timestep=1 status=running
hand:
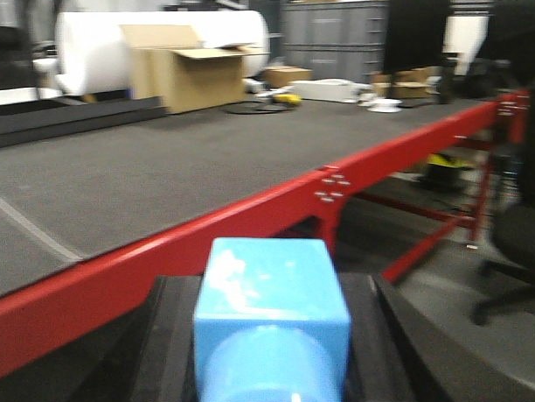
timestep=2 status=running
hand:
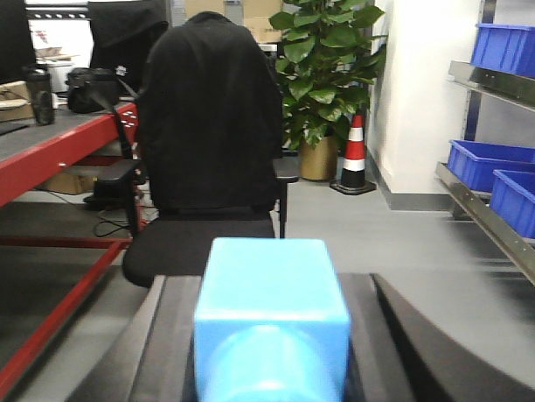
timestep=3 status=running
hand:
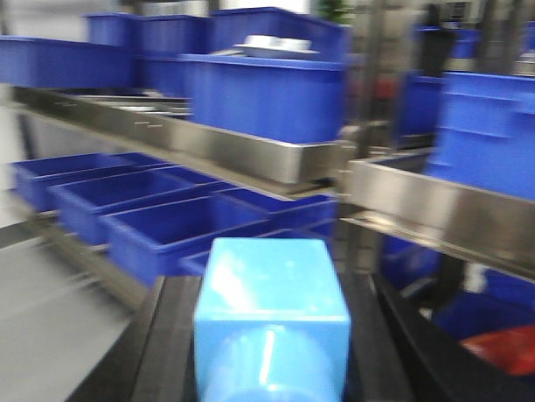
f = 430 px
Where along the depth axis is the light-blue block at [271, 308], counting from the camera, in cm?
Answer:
It's about 9.0 cm away.
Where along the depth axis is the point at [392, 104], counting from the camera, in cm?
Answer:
Somewhere near 79.4 cm.
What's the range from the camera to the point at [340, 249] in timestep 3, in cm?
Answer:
Looks like 91.9 cm.
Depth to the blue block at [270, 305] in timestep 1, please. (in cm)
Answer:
The blue block at [270, 305] in timestep 1 sits about 9.1 cm away.
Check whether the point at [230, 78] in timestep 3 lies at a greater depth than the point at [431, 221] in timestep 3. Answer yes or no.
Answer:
Yes
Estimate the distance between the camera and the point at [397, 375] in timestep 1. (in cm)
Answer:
It's 8.8 cm away.
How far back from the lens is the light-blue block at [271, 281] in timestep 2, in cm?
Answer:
It's about 9.1 cm away.
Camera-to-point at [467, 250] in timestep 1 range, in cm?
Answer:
The depth is 224.0 cm.
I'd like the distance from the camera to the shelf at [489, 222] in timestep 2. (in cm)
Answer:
Looks like 177.1 cm.
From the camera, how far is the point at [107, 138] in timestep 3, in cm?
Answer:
Somewhere near 120.3 cm.
